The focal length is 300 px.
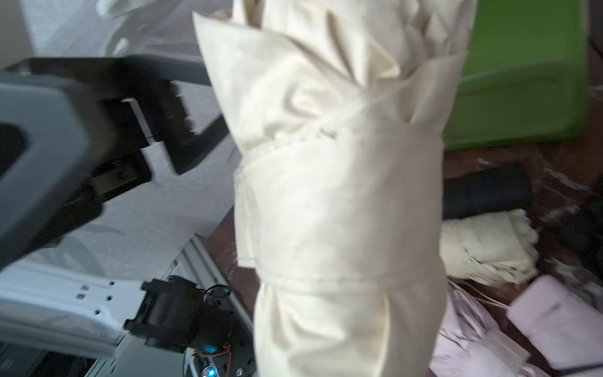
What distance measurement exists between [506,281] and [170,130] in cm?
30.9

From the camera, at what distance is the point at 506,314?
270mm

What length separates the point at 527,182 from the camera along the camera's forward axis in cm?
28.0

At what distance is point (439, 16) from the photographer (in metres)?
0.059

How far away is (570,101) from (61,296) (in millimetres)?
536

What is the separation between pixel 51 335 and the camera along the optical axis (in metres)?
0.656

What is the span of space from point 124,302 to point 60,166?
388 mm

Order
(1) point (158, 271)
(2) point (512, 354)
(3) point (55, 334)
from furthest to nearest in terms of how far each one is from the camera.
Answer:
(1) point (158, 271) → (3) point (55, 334) → (2) point (512, 354)

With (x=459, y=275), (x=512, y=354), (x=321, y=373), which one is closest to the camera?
(x=321, y=373)

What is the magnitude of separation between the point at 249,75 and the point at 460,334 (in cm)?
26.9

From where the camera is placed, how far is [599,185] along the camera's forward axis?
0.239 metres

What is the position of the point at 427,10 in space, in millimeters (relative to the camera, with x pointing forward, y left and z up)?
(59, -26, 34)

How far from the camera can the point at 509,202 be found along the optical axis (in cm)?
28.7

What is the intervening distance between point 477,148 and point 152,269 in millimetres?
748

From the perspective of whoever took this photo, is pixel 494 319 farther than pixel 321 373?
Yes

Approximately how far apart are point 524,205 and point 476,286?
95 mm

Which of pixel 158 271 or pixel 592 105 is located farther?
pixel 158 271

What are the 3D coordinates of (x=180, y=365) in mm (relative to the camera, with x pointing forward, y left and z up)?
(563, 213, -297)

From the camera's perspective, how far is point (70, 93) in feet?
0.262

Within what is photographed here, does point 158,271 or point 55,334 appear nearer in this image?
point 55,334

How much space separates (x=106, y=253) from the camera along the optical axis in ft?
2.343

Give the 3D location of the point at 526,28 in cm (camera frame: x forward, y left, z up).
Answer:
(23.8, -19.2, 12.7)

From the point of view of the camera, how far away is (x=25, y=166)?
0.088 metres
